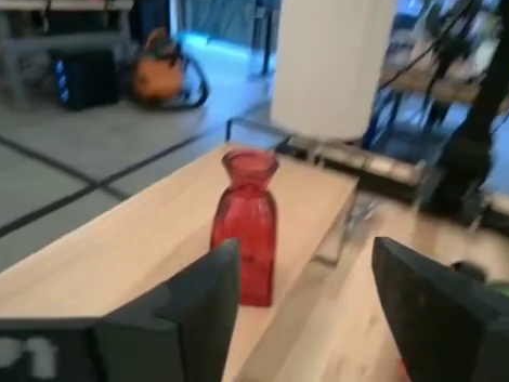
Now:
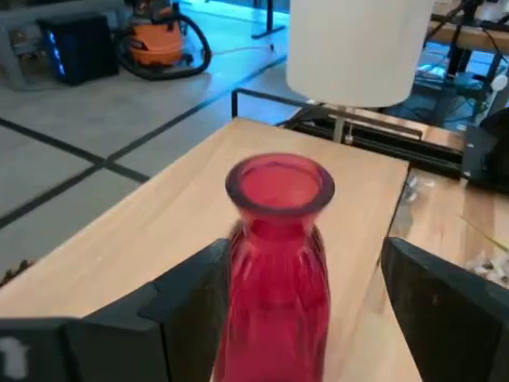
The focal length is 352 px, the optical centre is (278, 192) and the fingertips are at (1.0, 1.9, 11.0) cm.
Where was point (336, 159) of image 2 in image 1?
[302, 177]
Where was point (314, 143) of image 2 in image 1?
[288, 163]
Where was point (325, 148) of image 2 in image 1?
[296, 169]
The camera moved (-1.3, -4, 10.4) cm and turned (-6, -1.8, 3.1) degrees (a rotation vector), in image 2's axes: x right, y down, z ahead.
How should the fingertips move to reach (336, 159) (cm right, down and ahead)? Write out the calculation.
In image 1: (302, 177)
Lens distortion: small
With the camera's turn undone = (302, 177) rotated by (6, 1.8, -3.1) degrees = (312, 138)
Disparity in x = 312 - 336 = -24 px
Pixels from centre = 312 - 278 = 34 px
Depth = (focal length * move right - pixels from centre * move ahead) / disparity = (352 * (-1.3) - 34 * 10.4) / (-24) = (-457.6 - 353.6) / (-24) = -811.2 / (-24) = 33.8 cm
Right of the camera = (x - centre x) * depth / focal length = (336 - 278) * 33.8 / 352 = 5.6 cm
Down from the camera = (y - centre y) * depth / focal length = (159 - 192) * 33.8 / 352 = -3.2 cm
Offset = (right, down, depth) - fingertips = (5.6, -3.2, 33.8) - (1.0, 1.9, 11.0) = (4.6, -5.1, 22.8) cm
Would the fingertips close on that exact spot? no
